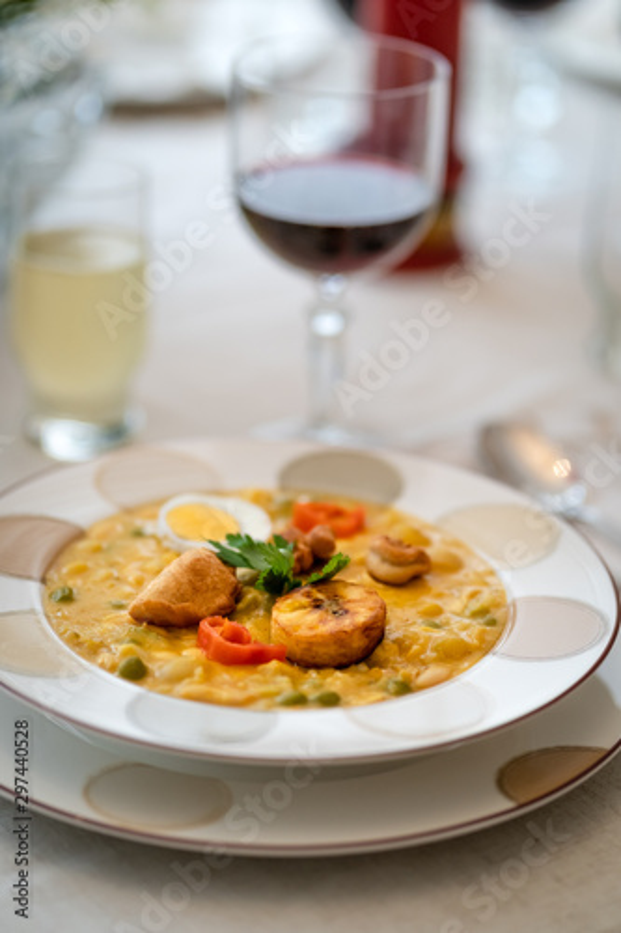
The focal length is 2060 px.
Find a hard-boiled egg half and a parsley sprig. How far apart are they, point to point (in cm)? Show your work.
Hard-boiled egg half: pixel (209, 519), depth ≈ 71.7 cm
Parsley sprig: pixel (271, 562), depth ≈ 67.3 cm
Difference across the image ≈ 2.6 cm
Depth difference = 71.7 − 67.3 = 4.4 cm
Total distance = √(difference across the image² + depth difference²) = √(2.6² + 4.4²) = 5.1 cm
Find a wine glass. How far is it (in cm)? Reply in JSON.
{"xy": [336, 176], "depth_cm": 86.1}
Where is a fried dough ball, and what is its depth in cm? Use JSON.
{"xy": [187, 592], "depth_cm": 65.6}
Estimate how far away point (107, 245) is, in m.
0.868
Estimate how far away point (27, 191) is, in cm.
84.6
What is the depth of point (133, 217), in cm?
86.3
